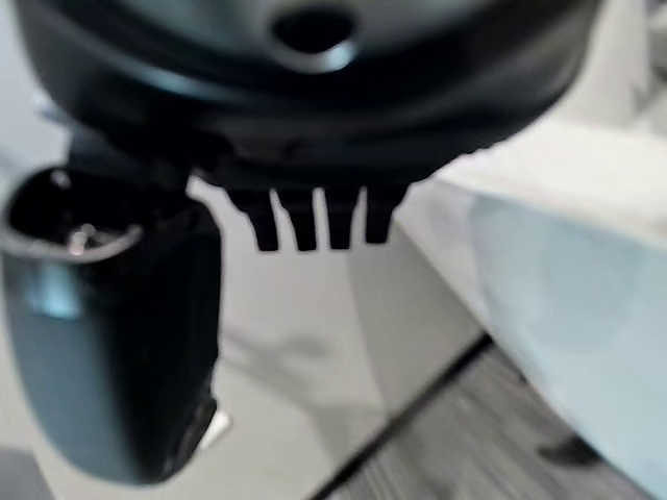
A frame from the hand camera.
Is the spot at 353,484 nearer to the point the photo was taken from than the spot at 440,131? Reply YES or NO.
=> NO
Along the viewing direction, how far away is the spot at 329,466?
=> The camera sees the spot at 329,466 at a depth of 27.2 inches.
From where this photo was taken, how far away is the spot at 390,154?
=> The camera's distance to the spot at 390,154 comes out to 2.6 inches.
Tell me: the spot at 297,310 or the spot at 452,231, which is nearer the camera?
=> Of the spot at 452,231 and the spot at 297,310, the one nearer the lens is the spot at 452,231.
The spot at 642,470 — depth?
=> The depth of the spot at 642,470 is 10.1 inches.
